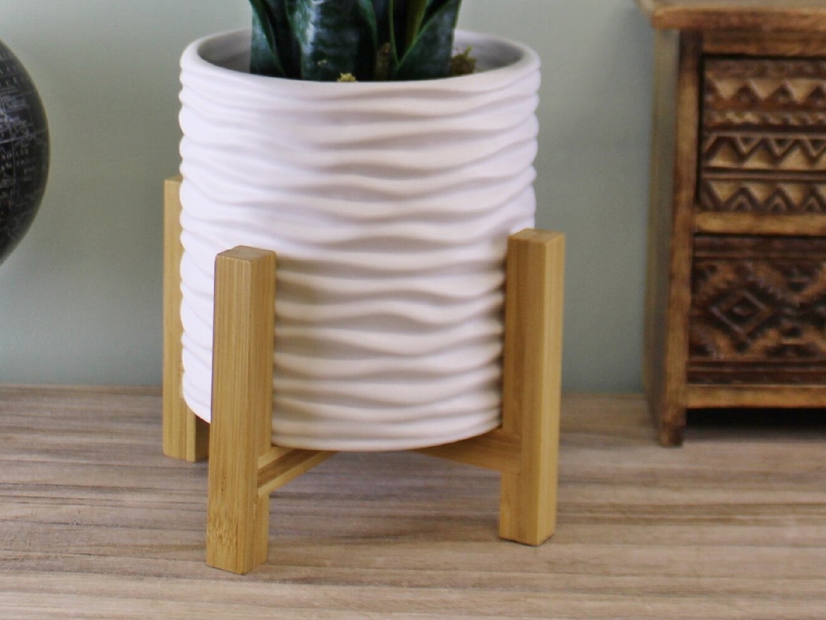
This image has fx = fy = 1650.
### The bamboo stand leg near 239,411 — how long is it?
5.1 inches

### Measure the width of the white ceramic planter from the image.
5.9 inches

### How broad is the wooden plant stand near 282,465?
6.5 inches

